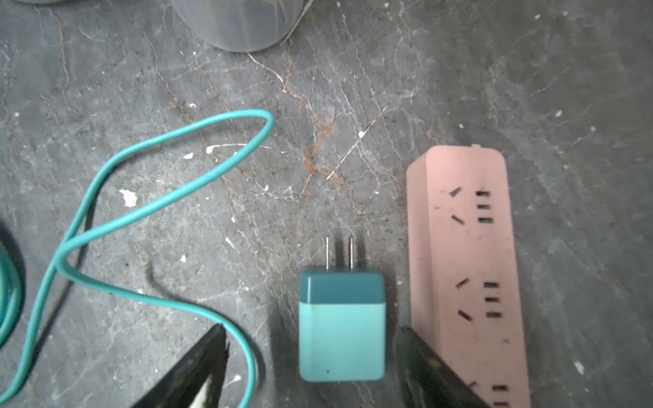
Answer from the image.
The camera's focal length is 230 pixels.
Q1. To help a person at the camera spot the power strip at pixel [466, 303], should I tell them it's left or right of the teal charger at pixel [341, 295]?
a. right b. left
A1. a. right

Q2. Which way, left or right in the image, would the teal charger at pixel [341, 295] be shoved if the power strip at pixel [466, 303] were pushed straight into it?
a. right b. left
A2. b. left

